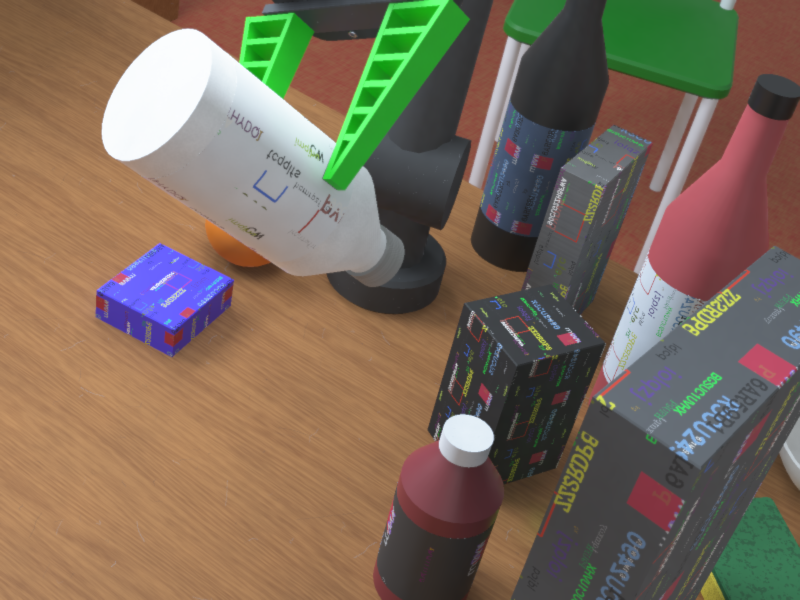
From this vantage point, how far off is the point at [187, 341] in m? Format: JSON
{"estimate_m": 0.895}

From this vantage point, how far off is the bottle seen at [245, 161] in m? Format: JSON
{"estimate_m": 0.488}

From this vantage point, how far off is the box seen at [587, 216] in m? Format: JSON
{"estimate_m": 0.886}

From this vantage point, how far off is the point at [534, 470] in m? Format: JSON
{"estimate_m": 0.854}

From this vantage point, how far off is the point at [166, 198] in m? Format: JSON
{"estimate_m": 1.040}

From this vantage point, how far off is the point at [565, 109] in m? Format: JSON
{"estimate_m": 0.950}

